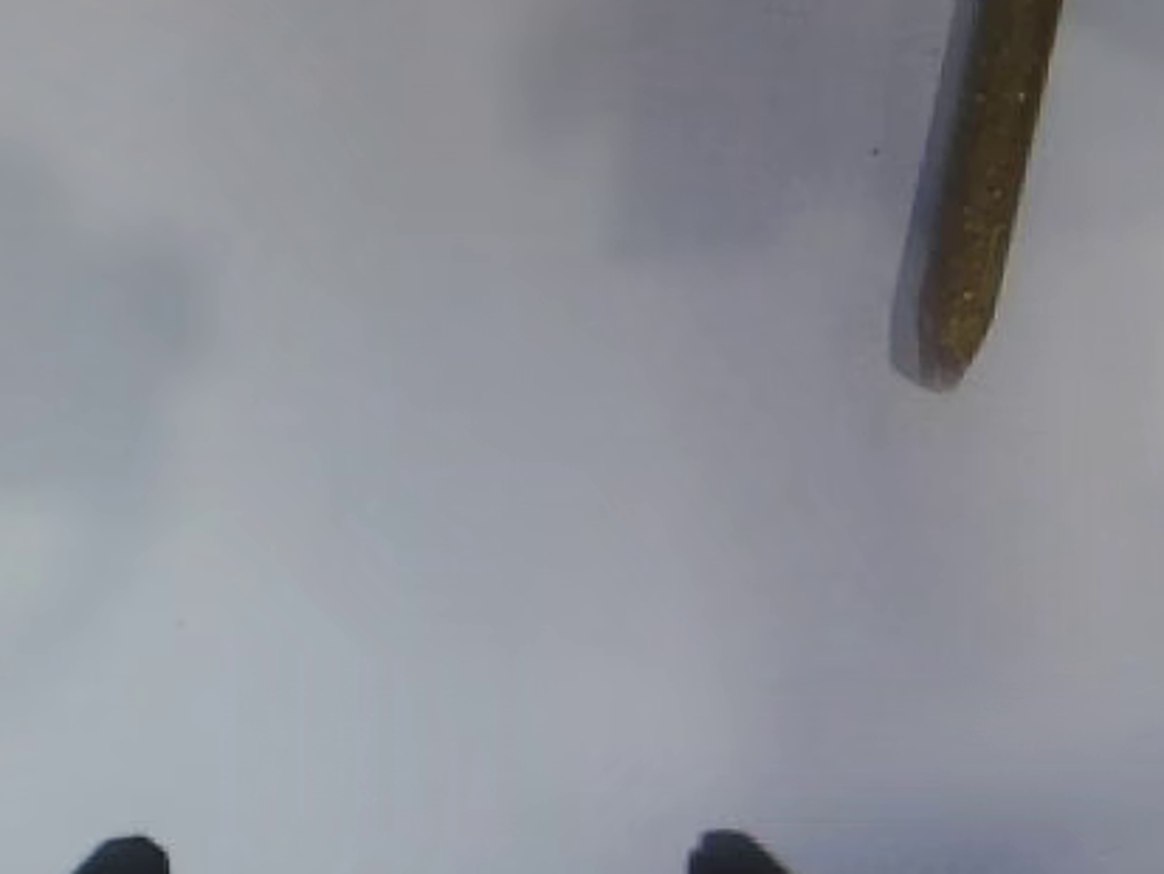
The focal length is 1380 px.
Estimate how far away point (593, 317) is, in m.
0.27
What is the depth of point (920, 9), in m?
0.27
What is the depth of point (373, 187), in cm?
26.2
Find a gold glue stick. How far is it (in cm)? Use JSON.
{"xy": [987, 162], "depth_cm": 26.2}
